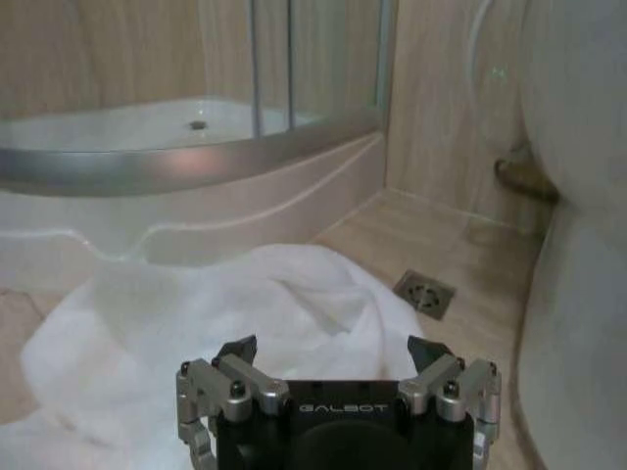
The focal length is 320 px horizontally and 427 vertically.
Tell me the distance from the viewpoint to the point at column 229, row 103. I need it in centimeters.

approx. 129.5 centimeters

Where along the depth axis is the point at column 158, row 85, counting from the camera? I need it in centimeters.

approx. 125.0 centimeters

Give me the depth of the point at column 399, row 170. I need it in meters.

approx. 0.964 meters

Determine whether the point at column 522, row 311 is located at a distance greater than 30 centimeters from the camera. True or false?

true

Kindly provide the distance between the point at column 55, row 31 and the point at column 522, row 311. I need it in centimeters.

approx. 138.1 centimeters

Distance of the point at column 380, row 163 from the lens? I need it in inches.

approx. 37.9 inches

